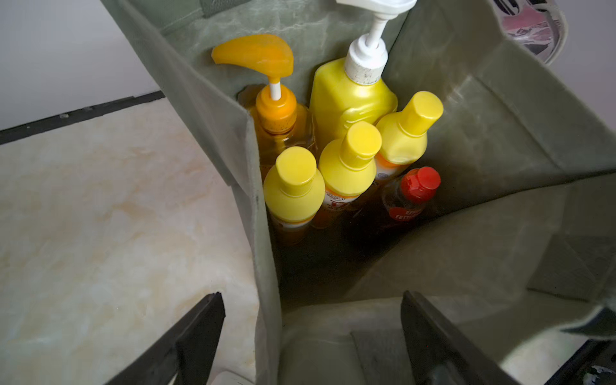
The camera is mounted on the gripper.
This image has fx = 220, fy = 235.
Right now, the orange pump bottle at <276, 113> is 135 millimeters from the gripper tips.
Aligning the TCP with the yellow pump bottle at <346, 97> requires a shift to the right.
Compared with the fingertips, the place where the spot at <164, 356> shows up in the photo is lower.
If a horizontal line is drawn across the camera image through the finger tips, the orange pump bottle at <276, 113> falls above it.
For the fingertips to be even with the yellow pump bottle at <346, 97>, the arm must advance 150 millimeters.
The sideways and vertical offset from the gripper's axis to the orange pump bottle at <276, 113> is 27 millimeters left and 58 millimeters up.
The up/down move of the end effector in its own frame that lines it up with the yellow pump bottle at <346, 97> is 66 millimeters up.
